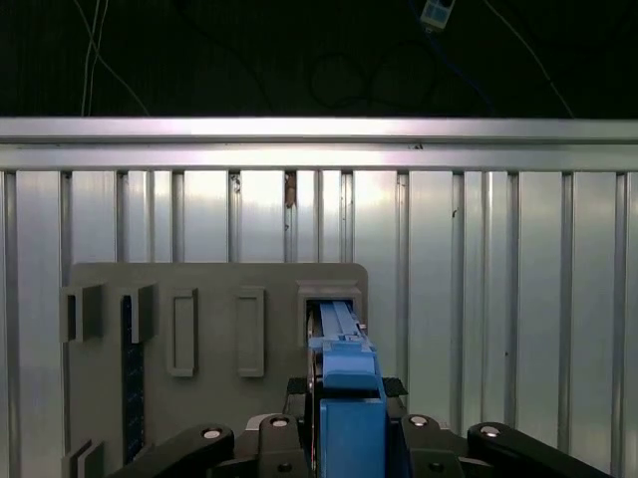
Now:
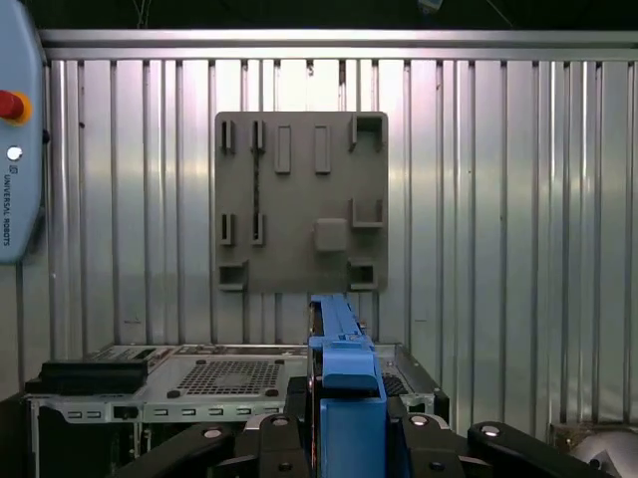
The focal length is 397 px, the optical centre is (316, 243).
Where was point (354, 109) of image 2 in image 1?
[311, 254]
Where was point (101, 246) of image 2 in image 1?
out of view
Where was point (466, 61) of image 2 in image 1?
[502, 172]
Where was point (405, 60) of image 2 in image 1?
[399, 170]
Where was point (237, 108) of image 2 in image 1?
[110, 250]
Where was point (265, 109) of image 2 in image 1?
[158, 252]
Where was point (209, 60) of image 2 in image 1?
[62, 170]
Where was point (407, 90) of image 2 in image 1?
[402, 219]
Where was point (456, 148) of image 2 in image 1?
[484, 319]
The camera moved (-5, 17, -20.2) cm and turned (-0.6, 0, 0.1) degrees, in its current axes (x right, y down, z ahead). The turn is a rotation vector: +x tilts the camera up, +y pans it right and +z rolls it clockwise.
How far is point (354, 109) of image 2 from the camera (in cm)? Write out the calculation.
In image 1: (311, 254)
Lens distortion: small
Without the rotation = (311, 254) rotated by (0.6, 0, -0.1) degrees = (311, 250)
Parallax in y = 250 - 109 = 141 px
Pixels from centre = 250 - 243 = 7 px
Depth = (focal length · move down - pixels from centre · move ahead) / parallax = (397 · 17 - 7 · (-20.2)) / 141 = (6749 - (-141.4)) / 141 = 6890.4 / 141 = 48.9 cm
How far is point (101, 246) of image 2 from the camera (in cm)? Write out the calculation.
In image 1: out of view, so can't triangulate
Estimated depth ≈ 48.4 cm
